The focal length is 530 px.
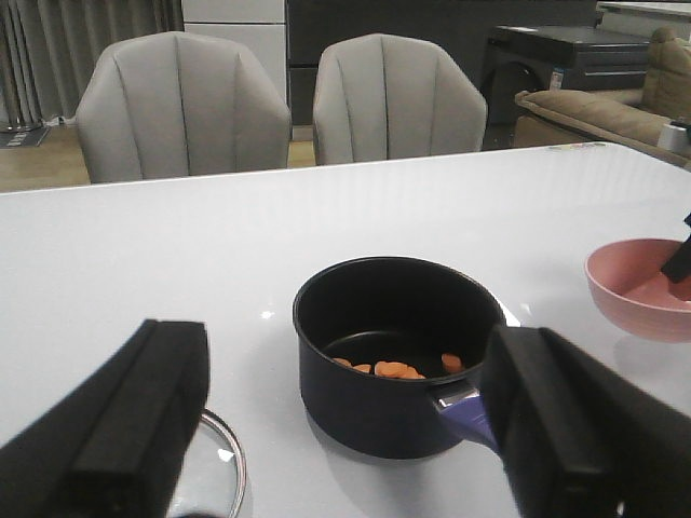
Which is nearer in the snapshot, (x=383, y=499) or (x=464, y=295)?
(x=383, y=499)

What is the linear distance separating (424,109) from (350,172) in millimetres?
589

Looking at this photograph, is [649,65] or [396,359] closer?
[396,359]

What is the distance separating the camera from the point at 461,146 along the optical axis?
1.432m

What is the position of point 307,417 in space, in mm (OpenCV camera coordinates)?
(-32, 150, 438)

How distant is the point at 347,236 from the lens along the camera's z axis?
2.380 ft

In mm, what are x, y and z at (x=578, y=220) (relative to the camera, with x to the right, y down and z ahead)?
(345, -21, 793)

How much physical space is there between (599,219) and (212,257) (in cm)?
56.6

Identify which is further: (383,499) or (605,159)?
(605,159)

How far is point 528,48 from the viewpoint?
2.161 meters

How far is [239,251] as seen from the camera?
68.1cm

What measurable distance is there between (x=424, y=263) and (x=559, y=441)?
1.344 ft

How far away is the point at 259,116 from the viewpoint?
51.01 inches

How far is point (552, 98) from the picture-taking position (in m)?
1.817

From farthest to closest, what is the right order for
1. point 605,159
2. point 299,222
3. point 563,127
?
point 563,127 > point 605,159 > point 299,222

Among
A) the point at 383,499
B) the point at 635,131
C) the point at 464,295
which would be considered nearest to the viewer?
the point at 383,499

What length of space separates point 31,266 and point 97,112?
643mm

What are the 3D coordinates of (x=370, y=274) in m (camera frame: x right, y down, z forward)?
(0.023, 0.037, 0.498)

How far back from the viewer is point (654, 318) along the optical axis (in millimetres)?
446

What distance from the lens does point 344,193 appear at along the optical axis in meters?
0.855

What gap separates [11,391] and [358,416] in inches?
11.99

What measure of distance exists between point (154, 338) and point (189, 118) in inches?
52.12

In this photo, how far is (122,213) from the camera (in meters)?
0.767
